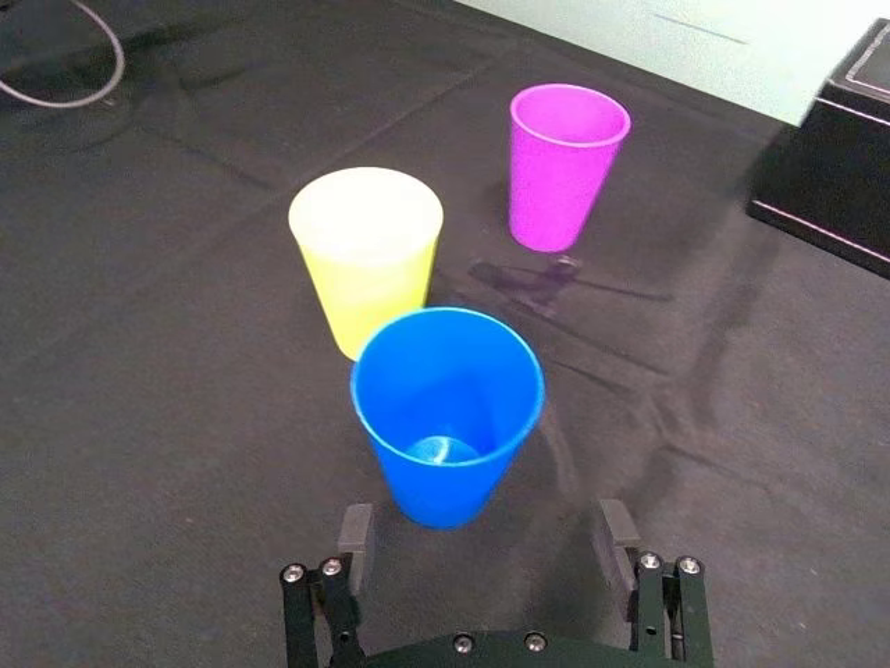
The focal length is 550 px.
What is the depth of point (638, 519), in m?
0.24
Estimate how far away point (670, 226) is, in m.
0.37
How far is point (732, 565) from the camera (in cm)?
23.1
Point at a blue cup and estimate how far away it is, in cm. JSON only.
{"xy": [447, 412], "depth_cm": 24.5}
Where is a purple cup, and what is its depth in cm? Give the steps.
Location: (563, 163)
Opposite edges: (513, 236), (583, 88)
Size in the image = √((583 - 513)² + (236 - 88)²) = 164 px
Actual size ≈ 9.3 cm
Distance = focal length · actual size / size in the image = 550 · 9.3 / 164 = 31.2 cm
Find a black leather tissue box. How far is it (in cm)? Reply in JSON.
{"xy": [835, 167], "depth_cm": 32.8}
